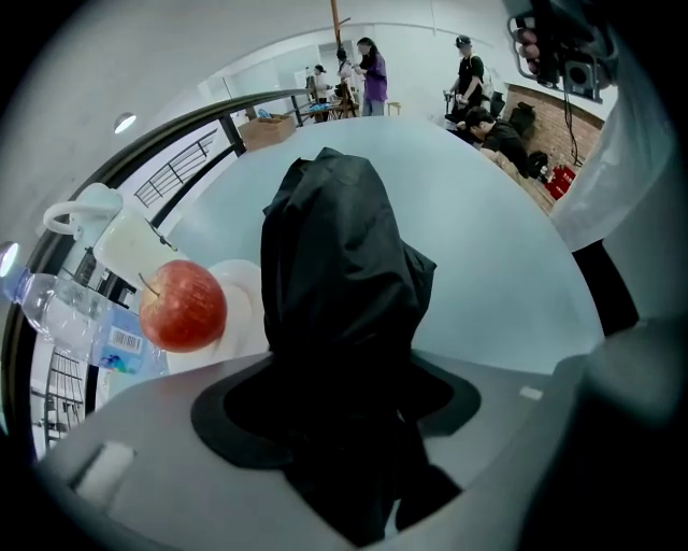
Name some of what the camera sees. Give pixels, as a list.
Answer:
- black folded umbrella (338, 281)

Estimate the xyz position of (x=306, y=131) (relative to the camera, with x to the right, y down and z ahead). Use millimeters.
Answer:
(-137, -568, 526)

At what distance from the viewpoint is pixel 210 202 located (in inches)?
13.10

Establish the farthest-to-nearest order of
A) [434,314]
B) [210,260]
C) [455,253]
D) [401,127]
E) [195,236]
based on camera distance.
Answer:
[401,127] > [195,236] > [210,260] > [455,253] > [434,314]

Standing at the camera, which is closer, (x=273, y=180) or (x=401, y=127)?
(x=273, y=180)

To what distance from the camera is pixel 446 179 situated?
0.228m

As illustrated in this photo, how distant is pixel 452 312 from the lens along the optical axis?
120 mm

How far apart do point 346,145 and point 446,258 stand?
394 mm

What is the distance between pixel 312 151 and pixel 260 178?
0.519ft

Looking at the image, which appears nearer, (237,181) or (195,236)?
(195,236)

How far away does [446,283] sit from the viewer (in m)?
0.134

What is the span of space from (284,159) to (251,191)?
0.492 feet

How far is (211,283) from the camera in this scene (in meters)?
0.119

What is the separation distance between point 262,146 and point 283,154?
0.715 ft

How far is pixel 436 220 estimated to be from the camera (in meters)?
0.179

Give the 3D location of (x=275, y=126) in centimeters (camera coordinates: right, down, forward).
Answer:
(-23.3, -52.3, 44.0)

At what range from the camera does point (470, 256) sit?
0.144m

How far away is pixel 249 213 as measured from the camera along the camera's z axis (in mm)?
253
